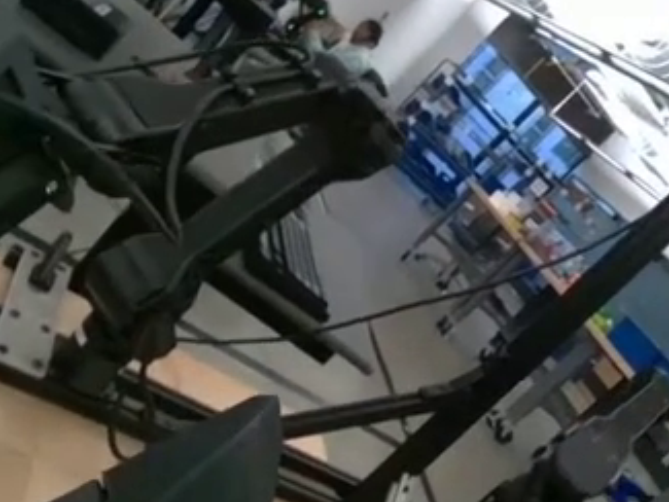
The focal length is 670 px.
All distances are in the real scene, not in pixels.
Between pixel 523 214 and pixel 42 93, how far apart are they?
4754 mm

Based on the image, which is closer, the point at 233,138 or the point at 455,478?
the point at 233,138

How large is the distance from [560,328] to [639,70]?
433.3 centimetres

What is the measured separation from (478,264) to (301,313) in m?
4.168

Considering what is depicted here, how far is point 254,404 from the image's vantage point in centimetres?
10.2

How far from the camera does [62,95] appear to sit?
0.448 metres

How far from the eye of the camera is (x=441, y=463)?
3.228 m

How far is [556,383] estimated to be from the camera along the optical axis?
12.789 ft

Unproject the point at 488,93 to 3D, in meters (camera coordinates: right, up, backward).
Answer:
(1.167, 1.178, -4.973)

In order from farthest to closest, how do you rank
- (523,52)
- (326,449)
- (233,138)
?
(523,52) → (326,449) → (233,138)

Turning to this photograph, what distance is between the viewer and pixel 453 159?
5075 mm

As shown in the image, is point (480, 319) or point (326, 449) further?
point (480, 319)

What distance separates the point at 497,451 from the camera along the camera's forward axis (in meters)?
3.922

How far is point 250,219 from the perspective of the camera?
0.640 metres

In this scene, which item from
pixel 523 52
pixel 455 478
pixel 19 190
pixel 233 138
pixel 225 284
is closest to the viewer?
pixel 19 190

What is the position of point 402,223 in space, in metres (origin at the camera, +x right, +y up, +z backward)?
(0.527, 0.206, -5.053)

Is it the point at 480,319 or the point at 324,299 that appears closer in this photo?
the point at 324,299

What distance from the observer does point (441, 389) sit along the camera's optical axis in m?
0.733

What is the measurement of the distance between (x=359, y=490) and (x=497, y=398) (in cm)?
20.4

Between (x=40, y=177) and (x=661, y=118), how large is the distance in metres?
4.924

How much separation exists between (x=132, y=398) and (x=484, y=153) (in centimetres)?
460.6

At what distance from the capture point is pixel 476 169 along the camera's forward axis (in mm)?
5024

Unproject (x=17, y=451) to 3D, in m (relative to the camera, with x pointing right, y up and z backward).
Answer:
(-0.252, -0.162, -0.565)
